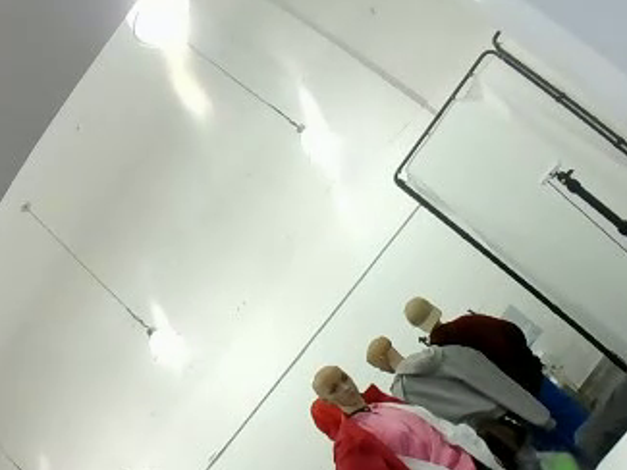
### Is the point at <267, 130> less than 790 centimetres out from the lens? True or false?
true

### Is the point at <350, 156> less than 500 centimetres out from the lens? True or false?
false

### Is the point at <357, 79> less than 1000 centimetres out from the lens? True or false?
true

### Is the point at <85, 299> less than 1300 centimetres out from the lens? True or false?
true

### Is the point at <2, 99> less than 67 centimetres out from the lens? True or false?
false

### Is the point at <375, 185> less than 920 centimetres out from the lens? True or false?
true

